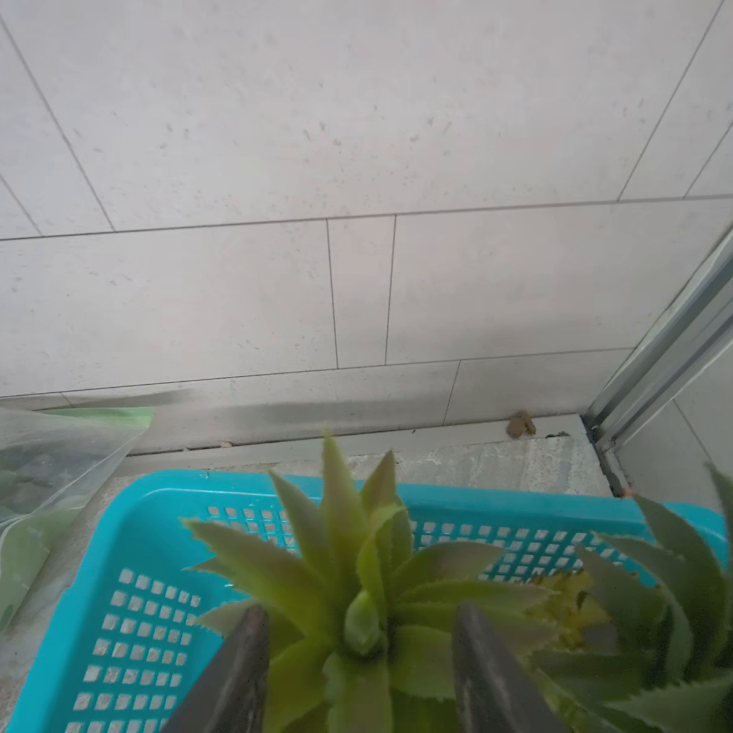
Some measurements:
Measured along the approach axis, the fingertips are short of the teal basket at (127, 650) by 81mm.
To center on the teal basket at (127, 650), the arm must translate left.
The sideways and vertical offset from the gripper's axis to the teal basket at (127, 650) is 131mm left and 136mm down.
